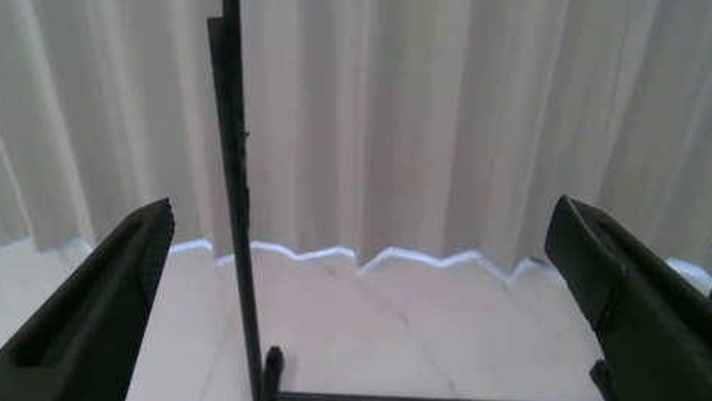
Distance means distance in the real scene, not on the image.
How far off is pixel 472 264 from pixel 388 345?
42.7 cm

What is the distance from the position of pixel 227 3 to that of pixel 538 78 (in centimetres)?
85.6

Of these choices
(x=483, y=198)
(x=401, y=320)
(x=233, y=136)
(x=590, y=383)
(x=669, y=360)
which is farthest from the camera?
(x=483, y=198)

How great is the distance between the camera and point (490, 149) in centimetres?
133.6

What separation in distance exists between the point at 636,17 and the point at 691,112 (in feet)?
0.940

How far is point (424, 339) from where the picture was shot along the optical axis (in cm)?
117.8

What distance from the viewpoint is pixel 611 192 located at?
1.349 meters

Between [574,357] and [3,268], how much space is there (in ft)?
4.999

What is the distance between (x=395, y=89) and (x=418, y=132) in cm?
13.1

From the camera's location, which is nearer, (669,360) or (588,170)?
(669,360)

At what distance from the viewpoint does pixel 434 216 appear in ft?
4.625

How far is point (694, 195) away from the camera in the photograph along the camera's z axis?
4.494 feet

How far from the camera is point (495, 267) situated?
1444mm

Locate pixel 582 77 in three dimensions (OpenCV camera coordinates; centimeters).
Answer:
(53.7, -29.1, 123.0)

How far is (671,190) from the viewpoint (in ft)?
4.389

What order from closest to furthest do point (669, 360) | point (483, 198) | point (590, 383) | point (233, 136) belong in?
point (669, 360), point (233, 136), point (590, 383), point (483, 198)

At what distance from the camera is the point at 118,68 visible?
123.3 cm

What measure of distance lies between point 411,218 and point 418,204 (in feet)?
0.167

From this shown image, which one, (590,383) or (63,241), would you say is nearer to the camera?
(590,383)

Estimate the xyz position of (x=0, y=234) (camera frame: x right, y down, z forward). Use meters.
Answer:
(-1.077, 0.104, 1.421)

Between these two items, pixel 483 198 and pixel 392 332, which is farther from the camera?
pixel 483 198

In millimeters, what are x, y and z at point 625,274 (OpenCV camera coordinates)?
(94, 26, 177)

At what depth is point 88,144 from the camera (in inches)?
51.56
